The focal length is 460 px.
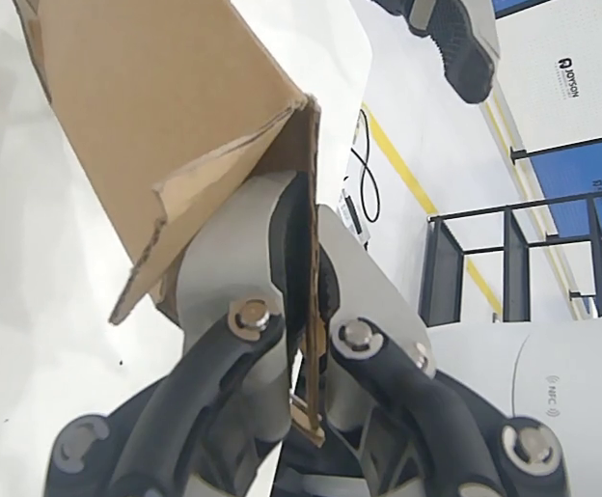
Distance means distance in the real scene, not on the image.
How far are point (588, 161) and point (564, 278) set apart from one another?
1.152 meters

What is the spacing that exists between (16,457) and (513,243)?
6.888ft

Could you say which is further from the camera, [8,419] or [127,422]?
[8,419]

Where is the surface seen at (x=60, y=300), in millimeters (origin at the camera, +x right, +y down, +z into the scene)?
(-137, 30, 266)

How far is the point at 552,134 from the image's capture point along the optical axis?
12.048ft

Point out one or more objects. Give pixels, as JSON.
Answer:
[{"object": "carton", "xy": [146, 82]}]

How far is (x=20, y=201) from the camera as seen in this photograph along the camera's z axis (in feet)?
0.825

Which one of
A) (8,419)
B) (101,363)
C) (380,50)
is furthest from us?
(380,50)

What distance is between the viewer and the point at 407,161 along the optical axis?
220.3 centimetres

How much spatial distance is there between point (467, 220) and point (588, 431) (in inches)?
93.05

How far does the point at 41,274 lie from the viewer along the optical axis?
25.8 centimetres

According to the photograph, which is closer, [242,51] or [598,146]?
[242,51]

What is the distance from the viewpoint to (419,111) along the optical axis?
7.862 feet

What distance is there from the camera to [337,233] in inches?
4.51

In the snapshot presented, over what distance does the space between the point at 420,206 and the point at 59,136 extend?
2133 millimetres

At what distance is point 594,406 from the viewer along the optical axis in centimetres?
40.4

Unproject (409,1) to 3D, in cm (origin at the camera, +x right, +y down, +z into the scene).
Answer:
(4.1, -9.2, 16.5)

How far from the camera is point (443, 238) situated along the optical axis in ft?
7.502
